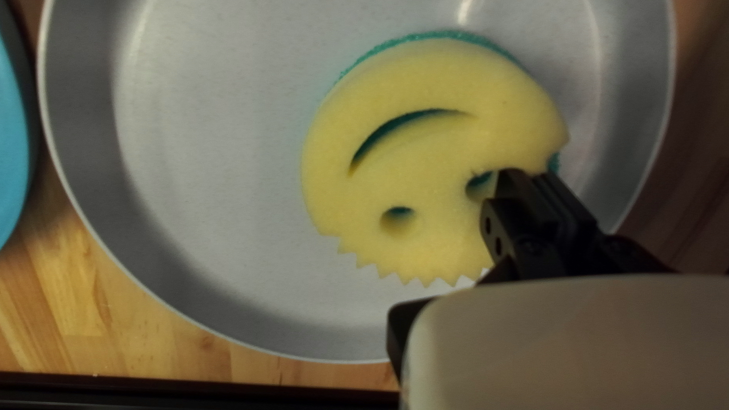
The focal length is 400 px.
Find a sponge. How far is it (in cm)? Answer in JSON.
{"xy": [409, 162], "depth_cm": 14.6}
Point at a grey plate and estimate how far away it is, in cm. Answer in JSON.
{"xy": [212, 174], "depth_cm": 19.5}
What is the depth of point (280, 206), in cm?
20.5
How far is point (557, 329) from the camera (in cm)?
6.9
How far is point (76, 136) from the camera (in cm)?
16.8
